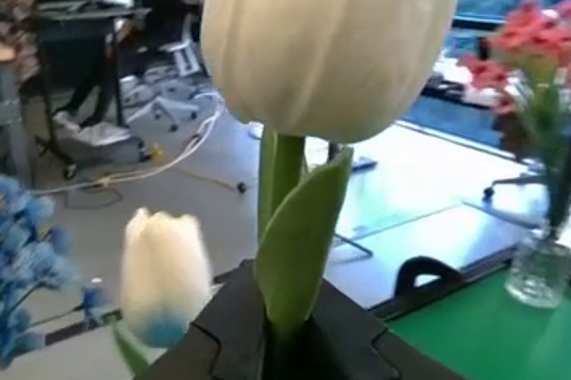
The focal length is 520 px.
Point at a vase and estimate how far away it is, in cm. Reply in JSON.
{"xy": [542, 260], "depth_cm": 66.1}
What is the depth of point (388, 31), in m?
0.073
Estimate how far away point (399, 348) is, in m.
0.070
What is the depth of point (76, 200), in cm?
294.6
